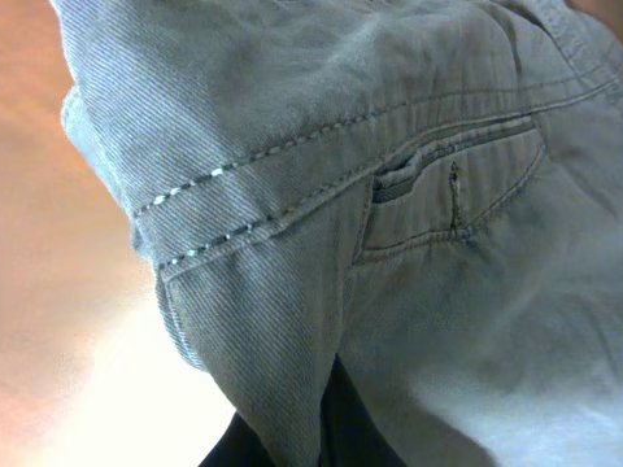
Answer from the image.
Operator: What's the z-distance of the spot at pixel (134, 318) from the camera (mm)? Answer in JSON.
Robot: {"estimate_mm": 257}
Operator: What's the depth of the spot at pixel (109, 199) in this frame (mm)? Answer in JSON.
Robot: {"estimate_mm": 257}
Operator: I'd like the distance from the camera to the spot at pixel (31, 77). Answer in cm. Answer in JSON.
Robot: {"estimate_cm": 26.3}
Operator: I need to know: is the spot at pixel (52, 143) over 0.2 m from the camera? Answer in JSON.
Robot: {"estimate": true}
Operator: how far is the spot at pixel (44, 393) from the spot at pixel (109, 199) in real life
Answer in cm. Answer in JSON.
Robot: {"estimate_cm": 13.7}
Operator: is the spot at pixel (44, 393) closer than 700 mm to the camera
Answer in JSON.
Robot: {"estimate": true}
